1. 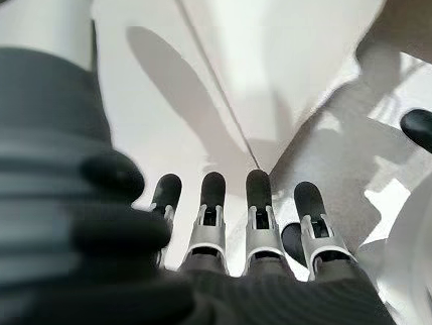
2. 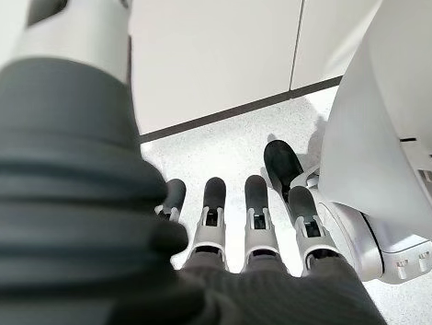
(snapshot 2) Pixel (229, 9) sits 29.6cm from the camera.
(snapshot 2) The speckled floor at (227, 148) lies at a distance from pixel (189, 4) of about 29.6cm.
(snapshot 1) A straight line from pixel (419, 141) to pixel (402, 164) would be 5.2cm long.
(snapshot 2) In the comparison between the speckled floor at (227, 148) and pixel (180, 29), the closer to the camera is pixel (180, 29).
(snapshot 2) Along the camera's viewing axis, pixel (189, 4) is 27.8cm out.
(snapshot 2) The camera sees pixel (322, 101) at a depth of 53.5cm.
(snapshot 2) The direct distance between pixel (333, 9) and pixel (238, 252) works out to 39.4cm.
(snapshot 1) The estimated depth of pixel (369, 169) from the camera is 53.5cm.
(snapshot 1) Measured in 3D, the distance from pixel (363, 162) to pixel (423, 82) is 19.1cm.
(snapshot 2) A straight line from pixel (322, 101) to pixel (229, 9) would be 30.8cm long.
